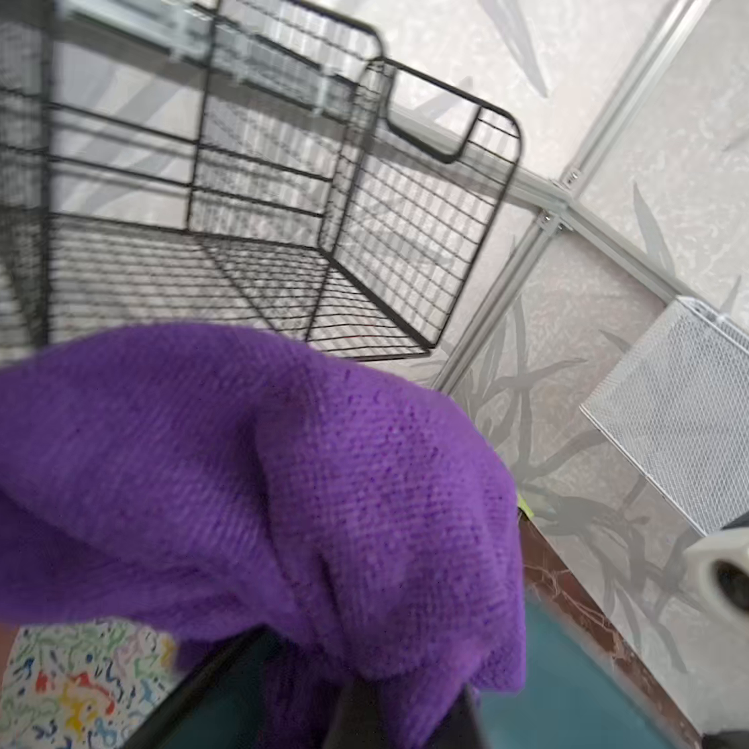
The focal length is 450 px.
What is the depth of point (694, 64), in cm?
58.6
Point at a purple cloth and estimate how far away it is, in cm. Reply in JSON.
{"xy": [200, 479], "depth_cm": 6.6}
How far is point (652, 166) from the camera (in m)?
0.634
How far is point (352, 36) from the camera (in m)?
0.385
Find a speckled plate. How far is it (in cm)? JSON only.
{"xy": [88, 680], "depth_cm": 33.0}
